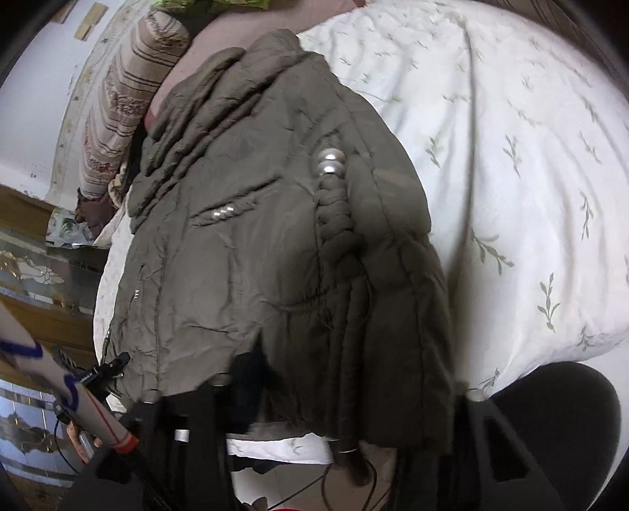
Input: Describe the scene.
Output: A grey-brown quilted garment with silver bead-like details and a braided strip is spread on a bed with a white leaf-patterned sheet. Striped and pinkish pillows or cushions lie beyond it, and brown furniture with glass is on the left. Black gripper parts show along the bottom edge.
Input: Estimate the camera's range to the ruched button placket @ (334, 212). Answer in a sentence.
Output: Seen from the camera, the ruched button placket @ (334, 212) lies at a depth of 9.7 cm.
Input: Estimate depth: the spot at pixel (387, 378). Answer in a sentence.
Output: The distance from the camera to the spot at pixel (387, 378) is 7.1 cm.
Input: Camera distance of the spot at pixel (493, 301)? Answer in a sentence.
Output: Seen from the camera, the spot at pixel (493, 301) lies at a depth of 7.1 cm.
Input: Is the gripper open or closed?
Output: It is open.
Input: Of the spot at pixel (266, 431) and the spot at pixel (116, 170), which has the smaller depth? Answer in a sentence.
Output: In the depth comparison of the spot at pixel (266, 431) and the spot at pixel (116, 170), the closer one is the spot at pixel (266, 431).
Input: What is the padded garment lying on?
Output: The padded garment is lying on a white sheet with a leafy sprig pattern.
